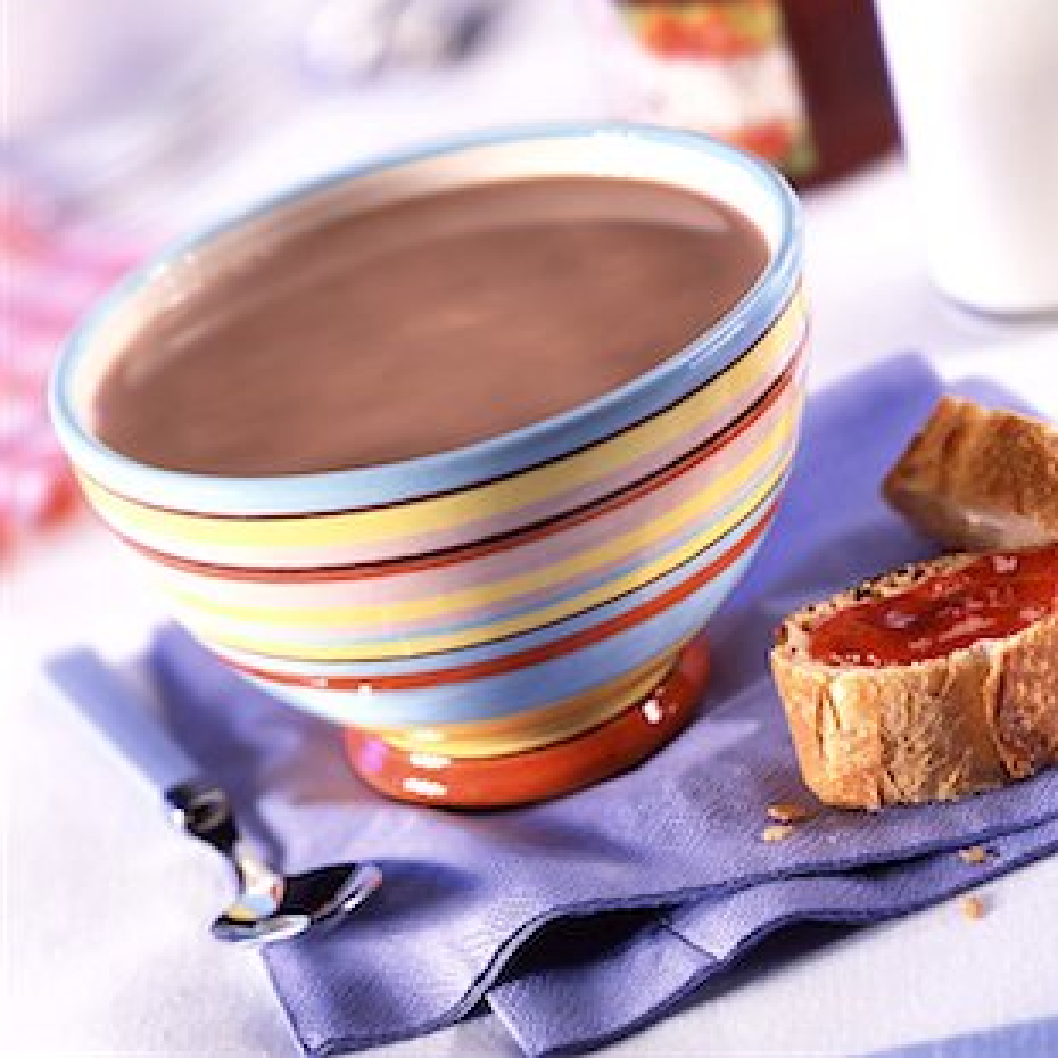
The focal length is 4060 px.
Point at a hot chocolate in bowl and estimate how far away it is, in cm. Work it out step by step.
Location: (462, 441)
Opposite edges: (134, 551), (803, 332)
Size in the image = sqrt((803 - 134)^2 + (551 - 332)^2) = 704 px
Actual size: about 12.8 cm
Distance from the camera = focal length * actual size / size in the image = 4060 * 12.8 / 704 = 73.8 cm
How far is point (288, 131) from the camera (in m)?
1.128
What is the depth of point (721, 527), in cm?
72.1
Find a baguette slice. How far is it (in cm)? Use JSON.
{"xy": [950, 694], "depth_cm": 69.8}
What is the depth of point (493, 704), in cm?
72.4
